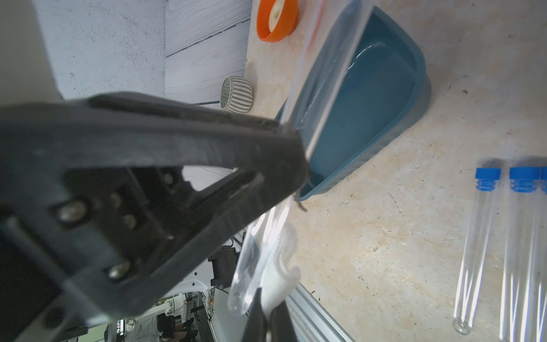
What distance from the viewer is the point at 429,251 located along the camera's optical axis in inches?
8.79

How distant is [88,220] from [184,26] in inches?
25.87

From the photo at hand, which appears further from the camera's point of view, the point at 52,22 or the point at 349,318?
the point at 52,22

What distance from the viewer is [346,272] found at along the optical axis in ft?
1.027

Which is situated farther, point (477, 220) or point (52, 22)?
point (52, 22)

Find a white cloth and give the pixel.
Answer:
(281,272)

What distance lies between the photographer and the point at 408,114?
0.190m

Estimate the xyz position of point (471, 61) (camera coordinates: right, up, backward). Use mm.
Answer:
(206, 114, -195)

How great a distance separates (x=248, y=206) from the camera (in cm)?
6.2

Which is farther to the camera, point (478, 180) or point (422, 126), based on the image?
point (422, 126)

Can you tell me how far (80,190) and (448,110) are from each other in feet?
0.988

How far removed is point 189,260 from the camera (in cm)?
6.4

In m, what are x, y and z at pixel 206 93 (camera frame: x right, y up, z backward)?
(-0.200, 0.258, -0.599)

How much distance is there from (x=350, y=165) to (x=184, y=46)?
564 millimetres

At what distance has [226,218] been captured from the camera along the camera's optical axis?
6.2 centimetres

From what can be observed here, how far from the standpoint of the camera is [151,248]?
0.064 meters

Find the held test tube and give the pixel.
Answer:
[246,281]

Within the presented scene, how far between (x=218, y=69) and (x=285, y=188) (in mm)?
647

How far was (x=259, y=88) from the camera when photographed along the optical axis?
52.3 cm
